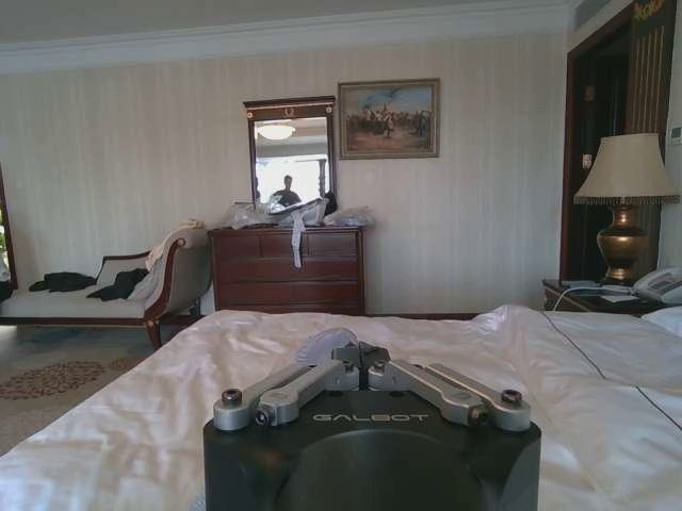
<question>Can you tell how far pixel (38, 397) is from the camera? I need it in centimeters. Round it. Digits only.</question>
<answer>242</answer>
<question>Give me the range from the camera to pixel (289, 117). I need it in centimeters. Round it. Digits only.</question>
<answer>343</answer>
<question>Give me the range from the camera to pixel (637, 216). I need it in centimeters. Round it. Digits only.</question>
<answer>217</answer>
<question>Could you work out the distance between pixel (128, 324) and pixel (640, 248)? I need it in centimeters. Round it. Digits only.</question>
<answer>324</answer>
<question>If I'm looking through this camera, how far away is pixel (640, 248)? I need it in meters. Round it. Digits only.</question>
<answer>2.02</answer>
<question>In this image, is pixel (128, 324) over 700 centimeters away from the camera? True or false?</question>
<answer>False</answer>
